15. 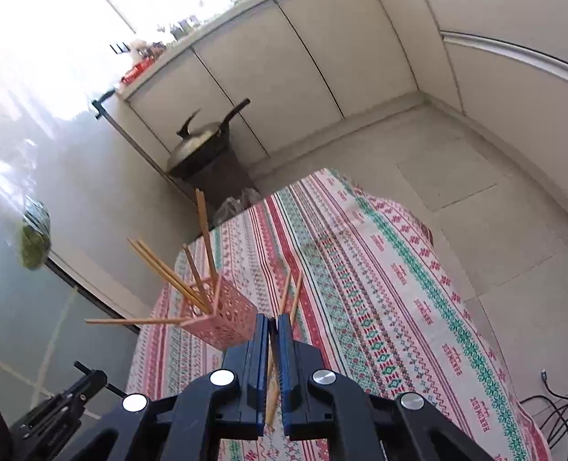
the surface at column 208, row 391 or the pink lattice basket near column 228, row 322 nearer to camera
The nearer one is the surface at column 208, row 391.
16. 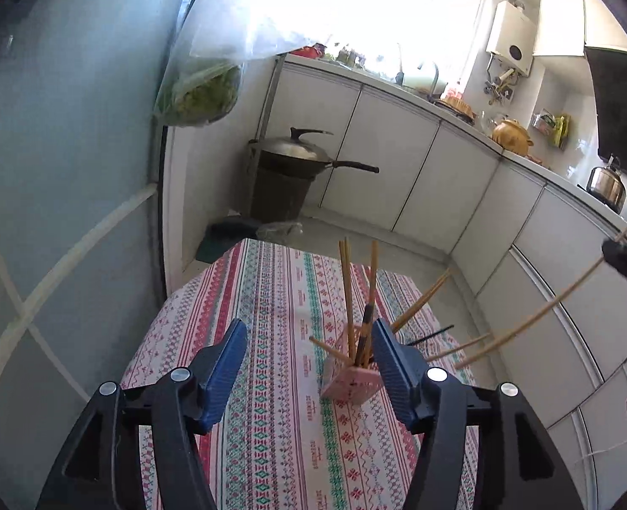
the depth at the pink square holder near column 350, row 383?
It's roughly 302 mm from the lens.
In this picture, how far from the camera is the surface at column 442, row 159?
About 1097 mm.
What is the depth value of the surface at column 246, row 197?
Its depth is about 1052 mm.
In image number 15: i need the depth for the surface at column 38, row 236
Its depth is about 357 mm.
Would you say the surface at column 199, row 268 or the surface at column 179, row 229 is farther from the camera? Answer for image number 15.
That would be the surface at column 179, row 229.
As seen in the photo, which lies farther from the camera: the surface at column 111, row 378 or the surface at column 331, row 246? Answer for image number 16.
The surface at column 331, row 246 is further away.
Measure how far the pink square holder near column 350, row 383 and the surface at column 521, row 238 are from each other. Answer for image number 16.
Somewhere around 1010 mm.
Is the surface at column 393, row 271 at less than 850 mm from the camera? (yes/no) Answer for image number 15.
Yes
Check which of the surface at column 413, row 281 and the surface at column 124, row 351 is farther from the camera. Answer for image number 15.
The surface at column 124, row 351 is farther.
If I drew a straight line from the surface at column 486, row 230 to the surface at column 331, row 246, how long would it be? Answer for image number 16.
Roughly 795 mm in a straight line.
